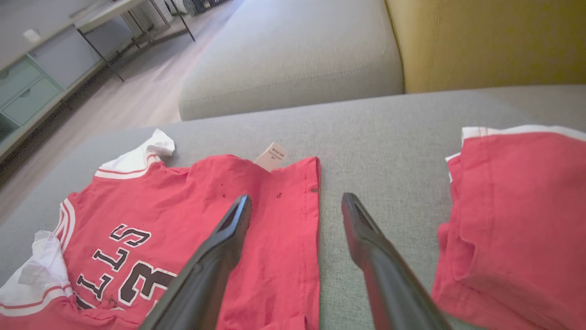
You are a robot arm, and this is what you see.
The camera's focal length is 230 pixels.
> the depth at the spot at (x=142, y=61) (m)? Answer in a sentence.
I'd estimate 2.122 meters.
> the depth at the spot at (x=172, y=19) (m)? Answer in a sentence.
I'd estimate 2.833 meters.
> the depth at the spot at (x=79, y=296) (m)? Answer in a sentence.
I'd estimate 0.240 meters.
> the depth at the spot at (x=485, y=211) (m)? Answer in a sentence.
I'd estimate 0.142 meters.
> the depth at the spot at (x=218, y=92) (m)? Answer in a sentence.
I'd estimate 0.538 meters.
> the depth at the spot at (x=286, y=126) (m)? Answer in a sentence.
I'd estimate 0.324 meters.
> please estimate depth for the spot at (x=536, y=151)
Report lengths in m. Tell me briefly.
Roughly 0.155 meters.
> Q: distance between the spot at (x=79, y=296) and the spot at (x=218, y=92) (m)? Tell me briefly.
Just about 0.458 meters.
